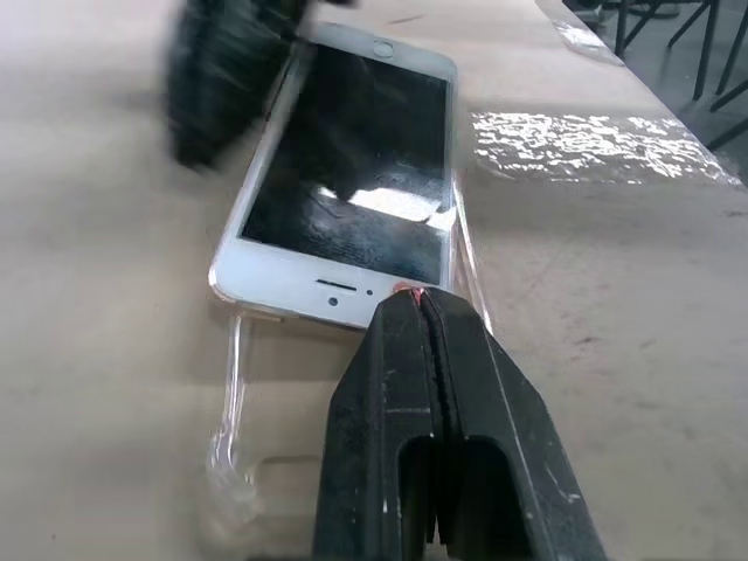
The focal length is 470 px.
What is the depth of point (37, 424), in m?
0.09
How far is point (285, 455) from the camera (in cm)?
9.2
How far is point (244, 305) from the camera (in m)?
0.11
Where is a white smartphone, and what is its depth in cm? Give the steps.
Location: (344, 215)
Opposite edges: (256, 154), (455, 214)
Size in pixels = sqrt((455 - 256)^2 + (214 - 154)^2) = 208 px
Actual size: about 5.7 cm
Depth = focal length * actual size / size in pixels = 470 * 5.7 / 208 = 12.9 cm
